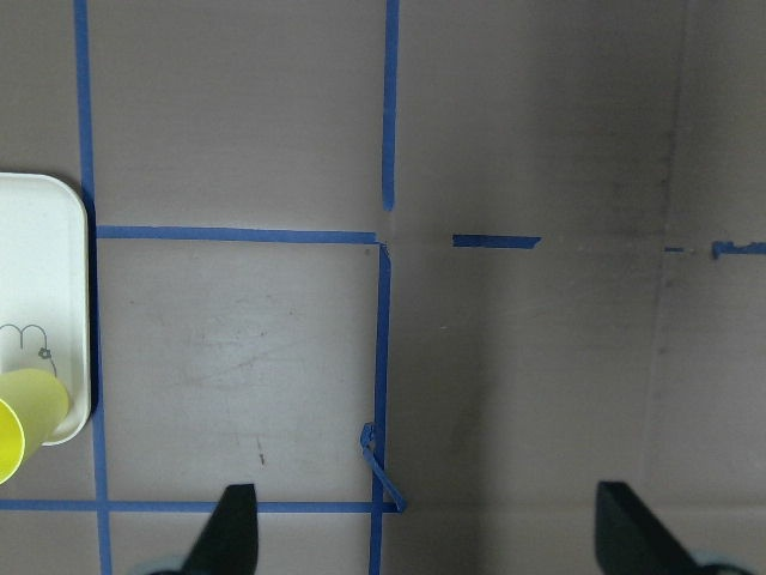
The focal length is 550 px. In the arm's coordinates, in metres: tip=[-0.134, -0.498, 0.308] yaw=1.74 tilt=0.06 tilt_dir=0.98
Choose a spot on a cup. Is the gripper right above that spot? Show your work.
Cup: pixel (32, 398)
Going straight down, the gripper lands at: (386, 305)
Error right in the picture ~ -0.266 m
Error up in the picture ~ -0.057 m
Picture right, in the arm's axes = (cos(yaw), sin(yaw)) = (cos(1.74), sin(1.74)) = (-0.168, 0.986)
Picture up, in the arm's axes = (-sin(yaw), cos(yaw)) = (-0.986, -0.168)
Move = error right * picture right + error up * picture up = -0.266 * (-0.168, 0.986) + (-0.057) * (-0.986, -0.168) = (0.101, -0.253) m
New position = tip + move = (-0.134, -0.498) + (0.101, -0.253) = (-0.033, -0.751) m
Length of the move = sqrt(0.101**2 + (-0.253)**2) = 0.272 m
Lined up (within 0.02 m)? 0.272 >= 0.02, so no
